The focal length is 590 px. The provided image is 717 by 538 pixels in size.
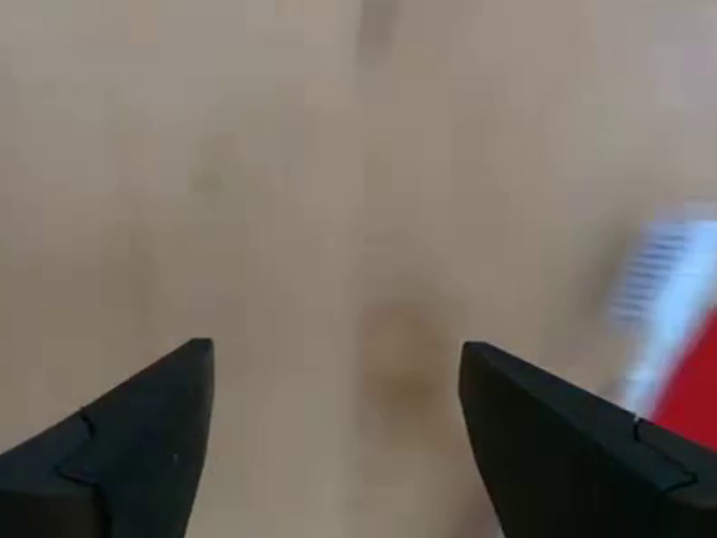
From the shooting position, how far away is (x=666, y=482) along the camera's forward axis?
2.52 inches

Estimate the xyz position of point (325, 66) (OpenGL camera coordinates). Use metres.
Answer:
(-0.007, 0.045, -0.130)

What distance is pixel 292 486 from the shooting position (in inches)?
5.61

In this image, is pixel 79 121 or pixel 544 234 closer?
pixel 79 121

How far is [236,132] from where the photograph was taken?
4.99 inches

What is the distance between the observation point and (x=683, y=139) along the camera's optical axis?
155 mm

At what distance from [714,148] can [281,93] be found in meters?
0.109

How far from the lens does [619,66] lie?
14.8cm

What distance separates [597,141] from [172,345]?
111 mm

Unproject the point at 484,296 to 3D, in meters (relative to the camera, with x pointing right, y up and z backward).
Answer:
(0.030, -0.007, -0.148)

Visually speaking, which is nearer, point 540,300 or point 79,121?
point 79,121

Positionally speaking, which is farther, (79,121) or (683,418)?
(683,418)

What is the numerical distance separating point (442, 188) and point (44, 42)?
0.092 metres

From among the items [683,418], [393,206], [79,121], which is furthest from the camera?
[683,418]

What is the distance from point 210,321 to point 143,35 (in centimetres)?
6.4

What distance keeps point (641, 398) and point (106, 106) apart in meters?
0.140

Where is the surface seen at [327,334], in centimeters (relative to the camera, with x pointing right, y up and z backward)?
(-0.8, -1.5, -13.9)

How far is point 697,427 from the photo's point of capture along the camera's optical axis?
164 millimetres

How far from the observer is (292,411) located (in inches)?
5.49

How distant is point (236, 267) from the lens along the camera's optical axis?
0.430ft

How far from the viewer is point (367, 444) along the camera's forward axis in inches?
5.74

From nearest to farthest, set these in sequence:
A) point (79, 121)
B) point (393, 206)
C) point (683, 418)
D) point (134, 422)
point (134, 422) → point (79, 121) → point (393, 206) → point (683, 418)
